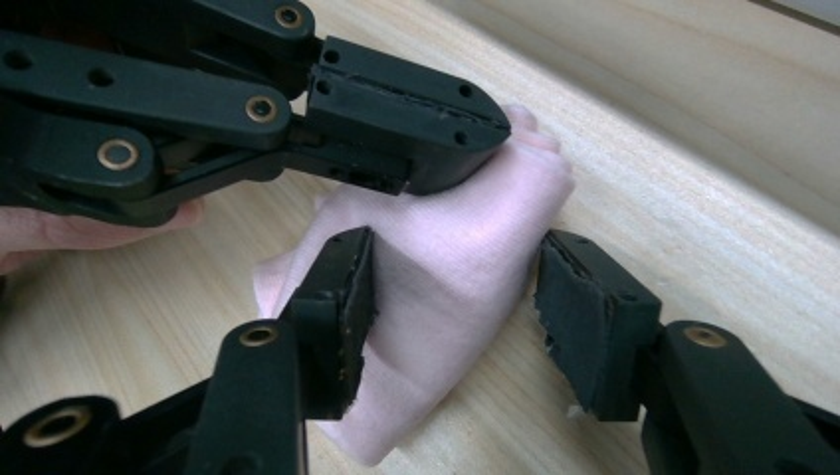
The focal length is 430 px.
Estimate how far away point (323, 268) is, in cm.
7.6
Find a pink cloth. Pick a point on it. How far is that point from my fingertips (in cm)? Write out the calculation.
Where the fingertips would meet: at (453, 262), depth ~ 11.2 cm
Pink cloth: at (458, 236), depth ~ 8.6 cm
Forward = object depth - fingertip depth = 8.6 - 11.2 = -2.6 cm
Right of the fingertips ~ -0.1 cm
Down from the fingertips ~ -0.7 cm
Total distance = sqrt(forward**2 + right**2 + down**2) = sqrt((-2.6)**2 + (-0.1)**2 + (-0.7)**2) = 2.7 cm
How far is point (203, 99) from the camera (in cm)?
6.9
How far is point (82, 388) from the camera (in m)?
0.15
